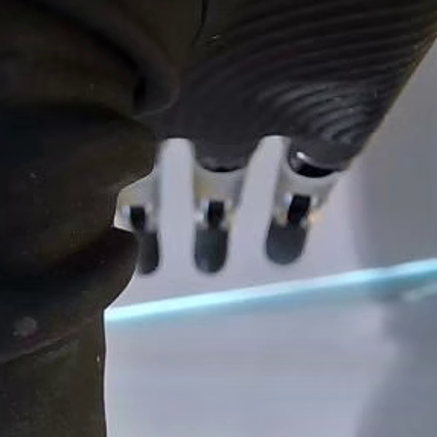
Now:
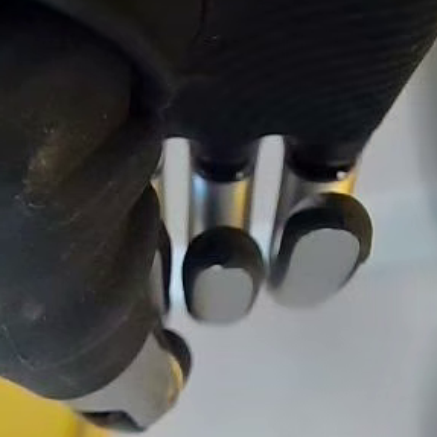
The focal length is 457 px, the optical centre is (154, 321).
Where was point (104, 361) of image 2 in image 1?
on the gripper
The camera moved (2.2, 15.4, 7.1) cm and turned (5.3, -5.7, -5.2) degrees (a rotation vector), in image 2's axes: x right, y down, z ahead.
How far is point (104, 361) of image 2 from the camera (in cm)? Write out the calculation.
In image 1: it moves with the camera, so can't triangulate
Depth by eye ≈ 7.9 cm
